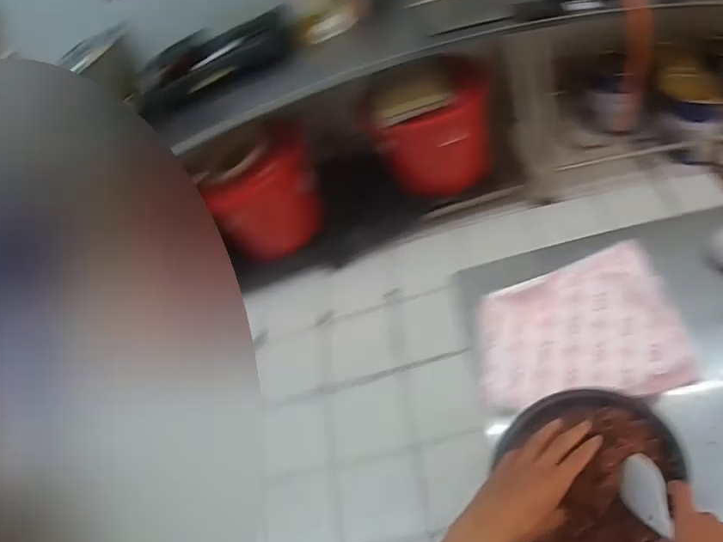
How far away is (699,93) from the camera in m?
1.888

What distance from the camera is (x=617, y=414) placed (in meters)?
0.558

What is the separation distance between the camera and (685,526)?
0.373 meters

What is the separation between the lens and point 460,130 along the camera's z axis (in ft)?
6.474

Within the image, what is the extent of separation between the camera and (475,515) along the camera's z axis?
42.5 centimetres

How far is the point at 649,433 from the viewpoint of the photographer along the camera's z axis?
1.760 feet

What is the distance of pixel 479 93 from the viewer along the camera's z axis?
183.1 cm

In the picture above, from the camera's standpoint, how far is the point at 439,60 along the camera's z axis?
1.827 meters

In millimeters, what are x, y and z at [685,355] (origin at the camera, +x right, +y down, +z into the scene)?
(491, 124, 691)

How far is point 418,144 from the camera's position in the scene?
2060 mm

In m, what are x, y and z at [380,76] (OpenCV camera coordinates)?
(0.032, -0.808, 2.113)
